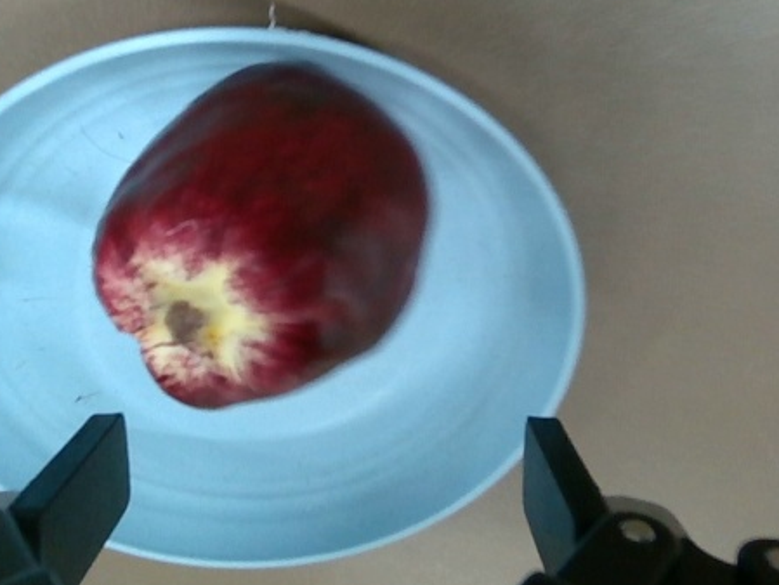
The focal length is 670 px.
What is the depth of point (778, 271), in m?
0.237
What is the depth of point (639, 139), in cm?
20.6
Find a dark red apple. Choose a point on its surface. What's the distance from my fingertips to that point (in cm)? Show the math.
Where the fingertips would meet: at (325, 456), depth ≈ 16.4 cm
Dark red apple: at (261, 236), depth ≈ 12.8 cm
Forward = object depth − fingertip depth = 12.8 − 16.4 = -3.6 cm
Right of the fingertips ≈ -1.0 cm
Down from the fingertips ≈ -5.6 cm
Distance = √(forward² + right² + down²) = √((-3.6)² + (-1.0)² + (-5.6)²) = 6.7 cm
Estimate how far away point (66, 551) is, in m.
0.121
